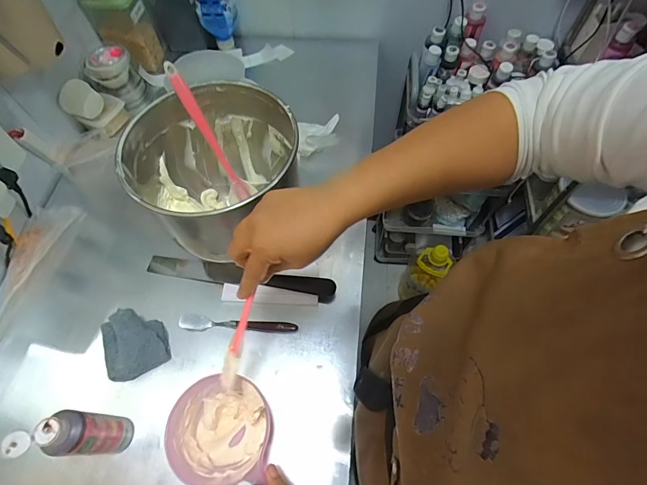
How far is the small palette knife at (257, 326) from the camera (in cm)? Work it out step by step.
Edge pixels: (178, 321), (296, 331)
Actual size across the view: about 18.1 cm
Apparent size = sqrt((296 - 178)^2 + (331 - 321)^2) = 118 px
Focal length: about 370 px
Depth = focal length * actual size / apparent size = 370 * 18.1 / 118 = 56.8 cm
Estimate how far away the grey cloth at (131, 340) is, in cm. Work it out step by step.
Edge pixels: (127, 308), (127, 381)
Actual size across the view: about 10.9 cm
Apparent size = 381 - 308 = 73 px
Depth = focal length * actual size / apparent size = 370 * 10.9 / 73 = 55.2 cm
